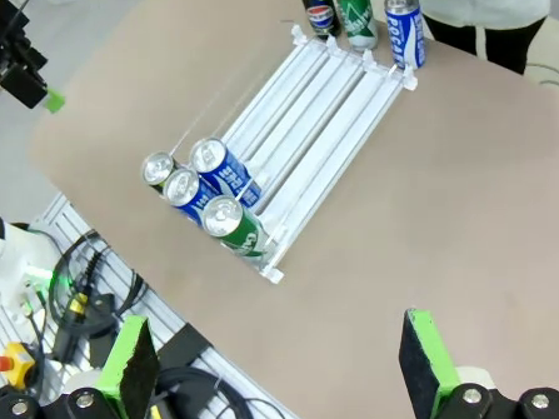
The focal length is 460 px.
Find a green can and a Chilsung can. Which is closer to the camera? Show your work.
Green can: pixel (355, 11), depth ≈ 66.6 cm
Chilsung can: pixel (214, 161), depth ≈ 57.1 cm
Depths: 57.1 < 66.6
Closer to the camera: Chilsung can
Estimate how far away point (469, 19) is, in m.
0.831
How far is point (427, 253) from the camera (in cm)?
58.1
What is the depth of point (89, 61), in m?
0.998
